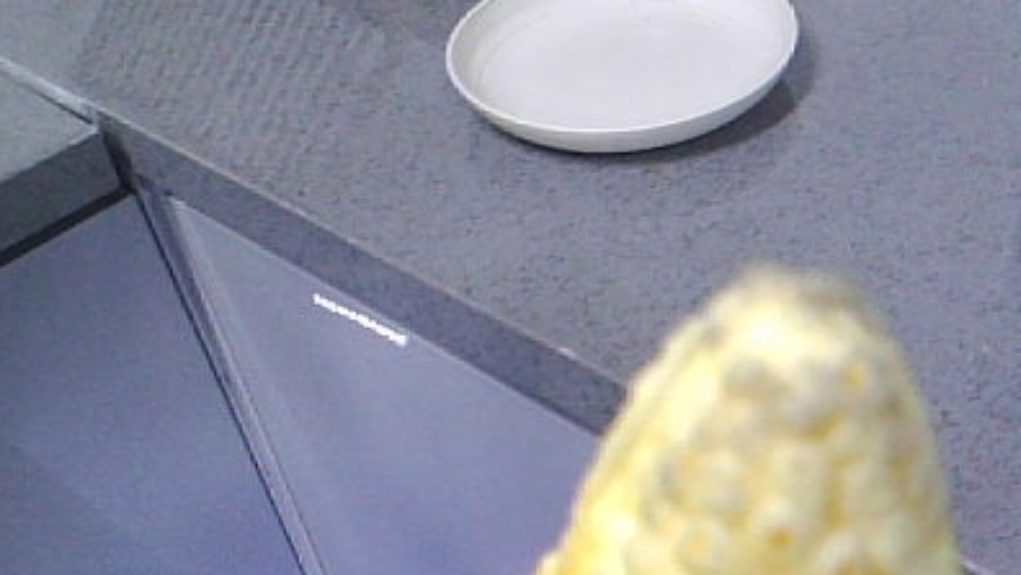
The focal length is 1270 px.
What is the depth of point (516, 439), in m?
0.663
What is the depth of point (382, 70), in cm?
77.5
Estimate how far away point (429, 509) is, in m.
0.797
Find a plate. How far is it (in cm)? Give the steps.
Position in the image: (602, 52)
Opposite edges: (447, 54), (792, 54)
Apparent size = 792 - 447 = 345 px
Real size: about 19.6 cm
Depth = focal length * real size / apparent size = 1270 * 19.6 / 345 = 72.2 cm
